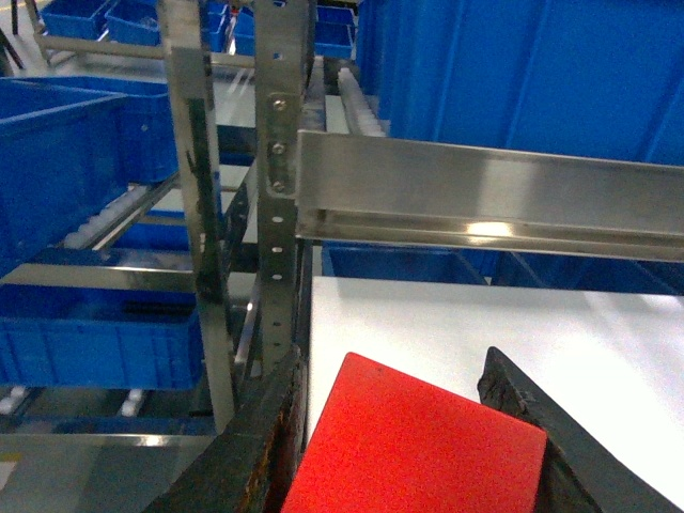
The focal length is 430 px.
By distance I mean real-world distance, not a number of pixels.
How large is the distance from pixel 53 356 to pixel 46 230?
1.200 ft

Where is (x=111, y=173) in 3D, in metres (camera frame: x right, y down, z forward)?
(-0.413, -0.164, 0.741)

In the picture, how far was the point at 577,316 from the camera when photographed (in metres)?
0.49

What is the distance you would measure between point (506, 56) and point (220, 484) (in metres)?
0.36

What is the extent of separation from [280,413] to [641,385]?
471 mm

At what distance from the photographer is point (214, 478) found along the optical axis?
6.2 centimetres

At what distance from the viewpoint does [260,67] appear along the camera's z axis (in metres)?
0.44

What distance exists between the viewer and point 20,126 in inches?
19.79

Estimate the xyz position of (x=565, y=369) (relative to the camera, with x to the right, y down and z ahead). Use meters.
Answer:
(0.216, 0.102, 0.430)

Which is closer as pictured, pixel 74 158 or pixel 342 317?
pixel 342 317

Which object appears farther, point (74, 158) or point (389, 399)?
point (74, 158)

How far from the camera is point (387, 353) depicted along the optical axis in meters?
0.42

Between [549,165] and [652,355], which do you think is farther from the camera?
[652,355]

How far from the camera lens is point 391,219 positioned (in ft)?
1.41

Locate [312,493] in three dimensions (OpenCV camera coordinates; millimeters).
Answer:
(-5, 33, 63)

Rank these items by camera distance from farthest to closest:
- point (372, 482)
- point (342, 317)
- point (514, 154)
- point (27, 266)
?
point (27, 266) > point (342, 317) > point (514, 154) > point (372, 482)

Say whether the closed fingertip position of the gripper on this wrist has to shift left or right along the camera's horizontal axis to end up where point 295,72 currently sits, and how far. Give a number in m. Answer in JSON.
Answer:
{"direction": "left", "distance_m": 0.065}

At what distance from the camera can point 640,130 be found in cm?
36.9

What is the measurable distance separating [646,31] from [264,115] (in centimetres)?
34.7

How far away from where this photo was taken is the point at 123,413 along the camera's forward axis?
2.787 ft

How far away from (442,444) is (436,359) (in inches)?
14.53

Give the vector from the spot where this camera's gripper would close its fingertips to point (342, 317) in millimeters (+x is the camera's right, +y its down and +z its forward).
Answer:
(-17, 30, 353)

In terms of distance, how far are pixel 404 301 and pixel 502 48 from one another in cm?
26.5

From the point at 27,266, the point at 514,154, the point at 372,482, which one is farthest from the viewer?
the point at 27,266

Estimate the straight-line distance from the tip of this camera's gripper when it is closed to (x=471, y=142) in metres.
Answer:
0.31

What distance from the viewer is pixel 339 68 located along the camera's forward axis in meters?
0.97

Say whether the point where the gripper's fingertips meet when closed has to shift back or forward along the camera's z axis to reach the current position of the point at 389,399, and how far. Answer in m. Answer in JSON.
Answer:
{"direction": "back", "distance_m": 0.030}
